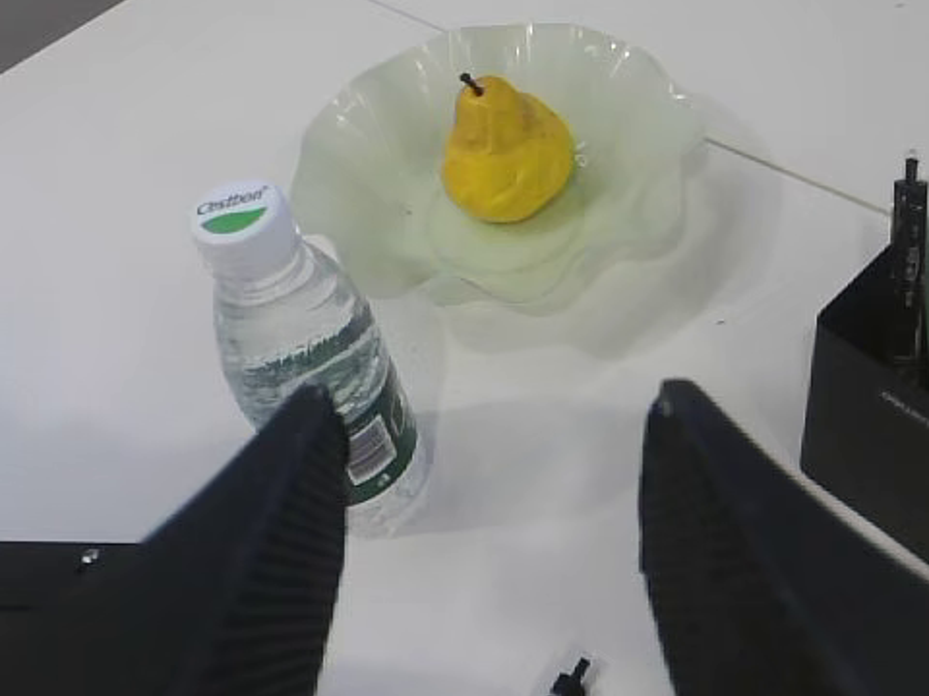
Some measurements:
Suppose the image is rotated 180 degrees. Which of the bottle at 295,325 or the yellow pear would end up nearer the bottom edge? the yellow pear
Tap the bottle at 295,325 on its right side, camera view. Does the bottle at 295,325 end up closer or farther, relative to the yellow pear? farther
Does nudging the bottle at 295,325 on its left side, as the camera sees it, move it farther or closer, relative to the yellow pear? closer
